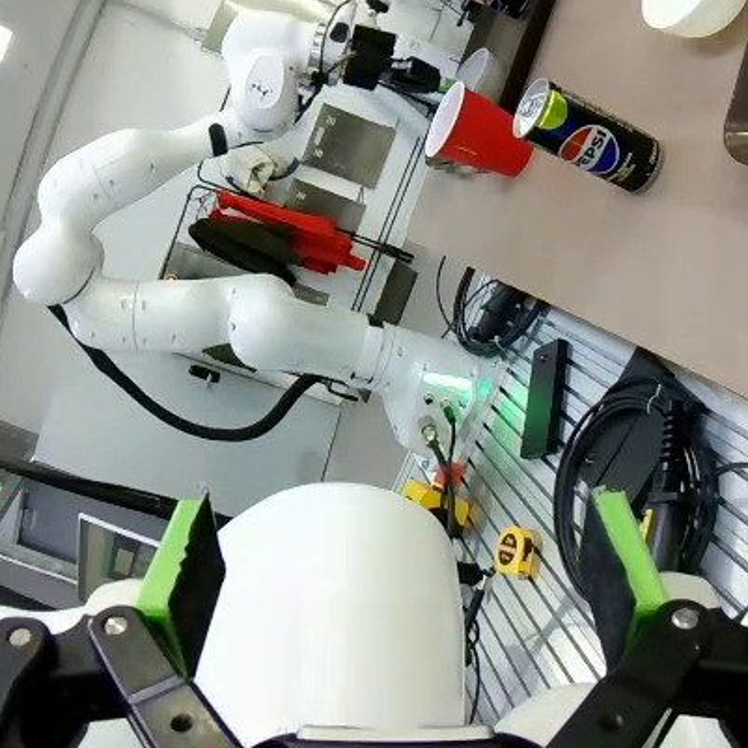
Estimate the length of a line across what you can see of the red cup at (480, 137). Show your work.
Real size ≈ 8.1 cm
Edges: (467, 164), (498, 104)
Size in pixels = √((498 - 467)² + (164 - 104)²) = 68 px
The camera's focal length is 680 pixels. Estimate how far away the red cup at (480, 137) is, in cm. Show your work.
Depth = focal length × real size / size in pixels = 680 × 8.1 / 68 = 81.0 cm
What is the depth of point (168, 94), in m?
4.369
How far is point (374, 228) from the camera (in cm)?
491.7
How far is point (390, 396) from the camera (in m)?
1.055
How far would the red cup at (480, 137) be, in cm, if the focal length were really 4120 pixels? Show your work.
Depth = focal length × real size / size in pixels = 4120 × 8.1 / 68 = 490.8 cm
